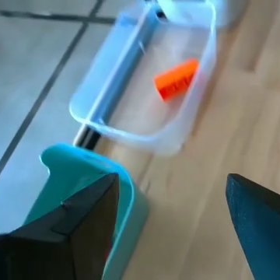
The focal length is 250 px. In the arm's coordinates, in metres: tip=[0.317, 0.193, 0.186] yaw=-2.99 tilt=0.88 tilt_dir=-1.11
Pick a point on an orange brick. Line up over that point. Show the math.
Orange brick: pixel (176, 80)
Spot straight below the gripper: (227, 237)
Error right in the image ≈ -0.037 m
Error up in the image ≈ 0.196 m
Image right, in the arm's axes = (cos(yaw), sin(yaw)) = (cos(-2.99), sin(-2.99)) = (-0.989, -0.151)
Image up, in the arm's axes = (-sin(yaw), cos(yaw)) = (0.151, -0.989)
Move = error right × image right + error up × image up = -0.037 × (-0.989, -0.151) + 0.196 × (0.151, -0.989) = (0.066, -0.188) m
New position = tip + move = (0.317, 0.193) + (0.066, -0.188) = (0.383, 0.005) m
Length of the move = √(0.066² + (-0.188)²) = 0.199 m
Already lined up (within 0.02 m)? 0.199 ≥ 0.02, so no
